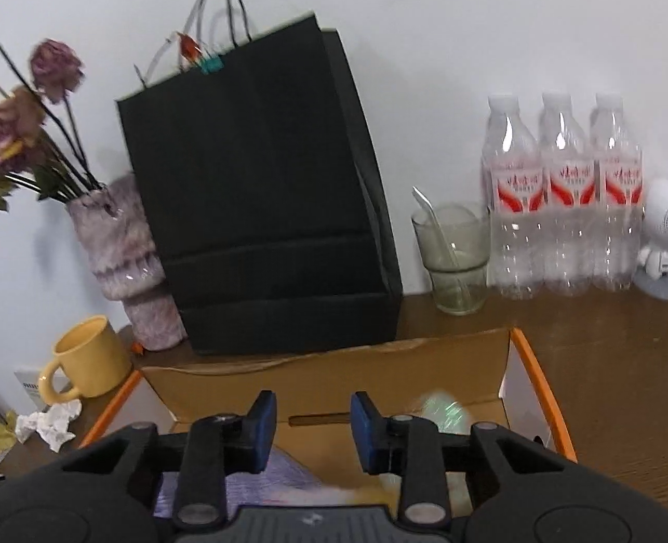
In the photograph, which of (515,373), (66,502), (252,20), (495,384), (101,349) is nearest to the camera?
(66,502)

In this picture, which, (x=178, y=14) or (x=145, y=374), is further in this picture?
(x=178, y=14)

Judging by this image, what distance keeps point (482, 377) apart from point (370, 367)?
0.287 ft

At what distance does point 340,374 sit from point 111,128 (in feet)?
1.582

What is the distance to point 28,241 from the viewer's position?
0.633 meters

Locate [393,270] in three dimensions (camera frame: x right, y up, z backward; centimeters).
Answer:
(6.7, 0.1, -42.8)

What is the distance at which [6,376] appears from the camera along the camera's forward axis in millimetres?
975

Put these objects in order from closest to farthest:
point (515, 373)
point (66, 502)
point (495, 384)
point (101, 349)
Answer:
point (66, 502), point (515, 373), point (495, 384), point (101, 349)

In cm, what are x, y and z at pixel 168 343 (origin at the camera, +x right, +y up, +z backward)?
(-22.8, -9.7, -49.3)

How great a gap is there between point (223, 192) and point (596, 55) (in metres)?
0.443

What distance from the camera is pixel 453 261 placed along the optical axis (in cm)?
38.8

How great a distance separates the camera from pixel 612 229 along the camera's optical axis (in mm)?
351

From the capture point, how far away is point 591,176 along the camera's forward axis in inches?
12.96

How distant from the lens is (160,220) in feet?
1.308

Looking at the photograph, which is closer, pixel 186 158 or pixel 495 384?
pixel 495 384

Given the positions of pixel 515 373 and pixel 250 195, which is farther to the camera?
pixel 250 195

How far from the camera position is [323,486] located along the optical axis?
248 millimetres

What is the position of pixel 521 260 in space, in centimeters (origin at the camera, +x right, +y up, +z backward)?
(21.1, 1.6, -39.9)

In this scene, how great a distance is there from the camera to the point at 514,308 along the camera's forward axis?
398 mm

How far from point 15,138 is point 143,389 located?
0.302m

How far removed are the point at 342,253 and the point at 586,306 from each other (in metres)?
0.281

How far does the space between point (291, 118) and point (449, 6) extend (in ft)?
0.734

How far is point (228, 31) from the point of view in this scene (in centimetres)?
39.1
